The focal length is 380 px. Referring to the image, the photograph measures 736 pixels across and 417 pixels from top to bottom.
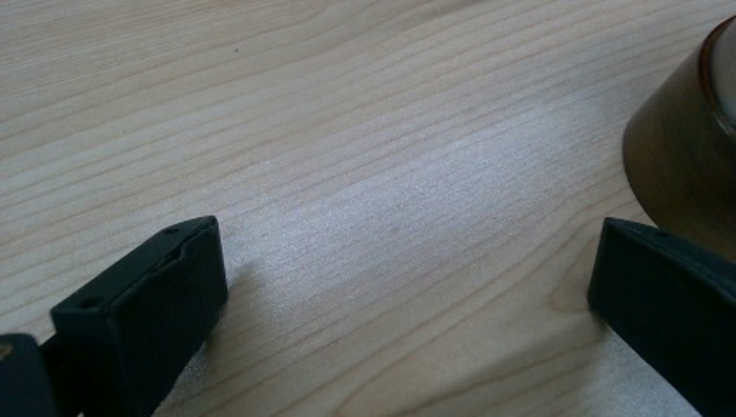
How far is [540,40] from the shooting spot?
138mm

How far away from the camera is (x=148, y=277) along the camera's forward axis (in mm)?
62

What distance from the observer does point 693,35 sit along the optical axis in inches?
5.48

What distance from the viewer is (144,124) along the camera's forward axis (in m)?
0.121

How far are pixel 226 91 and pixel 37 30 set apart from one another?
0.081 metres

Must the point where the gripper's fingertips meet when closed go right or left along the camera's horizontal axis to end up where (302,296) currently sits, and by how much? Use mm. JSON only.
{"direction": "left", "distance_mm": 26}

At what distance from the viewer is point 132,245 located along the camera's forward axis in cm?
10.3

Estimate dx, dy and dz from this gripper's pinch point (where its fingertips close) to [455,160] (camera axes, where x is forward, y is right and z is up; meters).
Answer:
(0.001, 0.017, 0.022)

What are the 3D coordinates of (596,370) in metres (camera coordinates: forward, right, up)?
(0.089, 0.054, -0.039)

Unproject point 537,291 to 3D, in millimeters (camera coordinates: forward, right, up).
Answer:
(98, 44, -21)

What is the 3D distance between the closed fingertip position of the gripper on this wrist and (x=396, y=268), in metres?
0.016

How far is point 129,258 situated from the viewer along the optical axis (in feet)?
0.217

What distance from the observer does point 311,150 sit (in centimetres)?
11.6

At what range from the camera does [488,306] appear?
9.6cm

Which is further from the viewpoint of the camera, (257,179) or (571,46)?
(571,46)

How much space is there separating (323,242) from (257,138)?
0.136 ft

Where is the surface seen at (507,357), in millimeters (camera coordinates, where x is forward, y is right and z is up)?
(91, 34, -36)

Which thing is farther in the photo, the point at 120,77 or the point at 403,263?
the point at 120,77

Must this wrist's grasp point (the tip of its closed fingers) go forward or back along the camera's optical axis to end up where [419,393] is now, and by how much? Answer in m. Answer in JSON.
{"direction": "back", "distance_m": 0.026}

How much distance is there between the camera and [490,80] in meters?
0.129

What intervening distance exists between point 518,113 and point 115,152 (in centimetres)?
12.8

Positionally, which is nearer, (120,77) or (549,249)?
(549,249)

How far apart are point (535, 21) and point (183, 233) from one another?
14.3cm

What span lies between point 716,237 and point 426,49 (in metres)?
0.101
